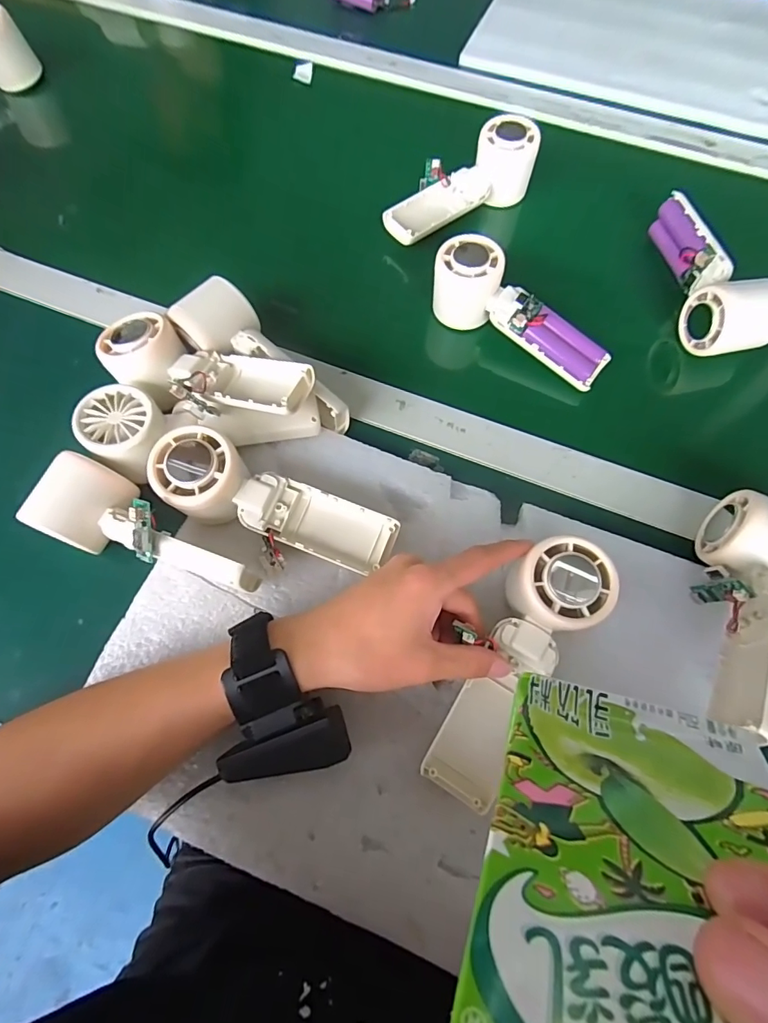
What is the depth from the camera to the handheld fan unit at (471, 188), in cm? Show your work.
Edge pixels: (402, 245), (538, 126)
Physical span across the view ≈ 17.3 cm
Span in pixels = √((538 - 402)² + (245 - 126)²) = 181 px
Focal length ≈ 470 px
Distance = focal length · physical span / span in pixels = 470 · 17.3 / 181 = 44.9 cm
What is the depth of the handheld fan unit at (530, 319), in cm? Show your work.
Edge pixels: (439, 247), (585, 392)
Physical span across the view ≈ 17.4 cm
Span in pixels = √((585 - 439)² + (392 - 247)²) = 206 px
Distance = focal length · physical span / span in pixels = 470 · 17.4 / 206 = 39.7 cm
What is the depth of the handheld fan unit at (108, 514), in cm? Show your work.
Edge pixels: (37, 483), (261, 582)
Physical span across the view ≈ 16.4 cm
Span in pixels = √((261 - 37)² + (582 - 483)²) = 245 px
Distance = focal length · physical span / span in pixels = 470 · 16.4 / 245 = 31.5 cm
